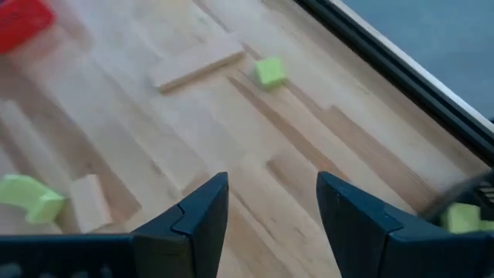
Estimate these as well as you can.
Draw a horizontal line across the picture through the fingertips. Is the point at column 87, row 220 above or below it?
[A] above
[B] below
B
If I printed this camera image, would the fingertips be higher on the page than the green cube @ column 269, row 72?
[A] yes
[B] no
B
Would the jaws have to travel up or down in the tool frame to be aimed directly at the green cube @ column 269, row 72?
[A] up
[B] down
A
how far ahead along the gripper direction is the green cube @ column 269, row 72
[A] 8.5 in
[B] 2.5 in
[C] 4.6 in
A
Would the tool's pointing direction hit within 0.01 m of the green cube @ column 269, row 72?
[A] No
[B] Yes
A
